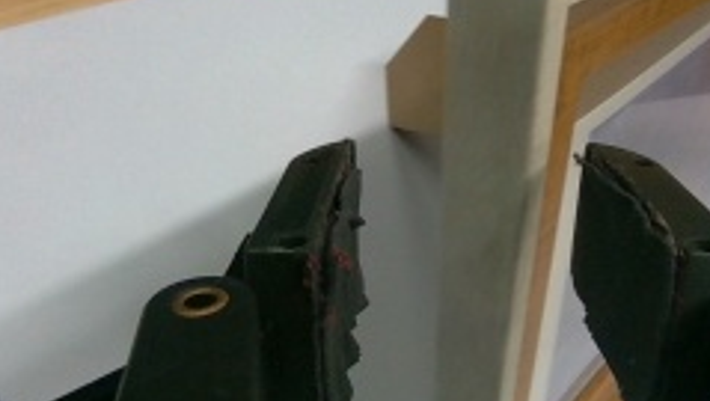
Find the depth of the spot at (212,218). Report lengths in cm. Answer: 28.0
Of the spot at (331,167) and the spot at (399,280), which sits deeper in the scene? Answer: spot at (399,280)
What's the spatial distance between the spot at (102,16) and the spot at (331,167) (cm)? Answer: 28.5
What distance is the spot at (75,46) from the camera at (cm)? Answer: 32.0
i need the depth for the spot at (610,51)
Report lengths in cm. Answer: 10.8
From the camera, how far is the spot at (233,227) (cm)? Answer: 27.9
How far off is the spot at (102,16) from whoever took this picture (cm)? Answer: 33.7
